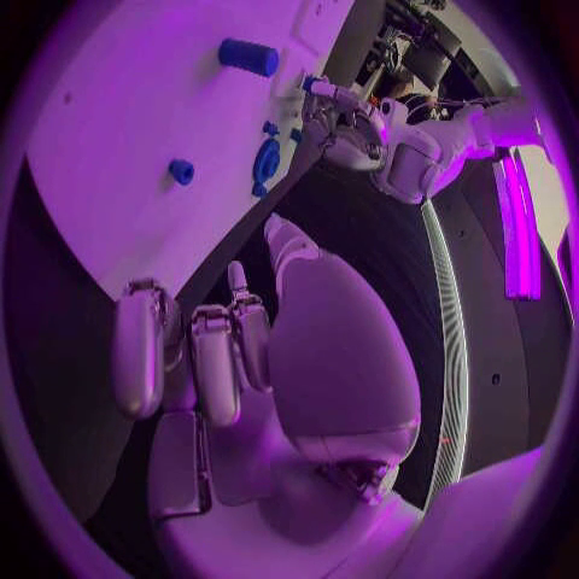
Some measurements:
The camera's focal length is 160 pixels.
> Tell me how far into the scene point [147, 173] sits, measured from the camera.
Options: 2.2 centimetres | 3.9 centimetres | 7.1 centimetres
7.1 centimetres
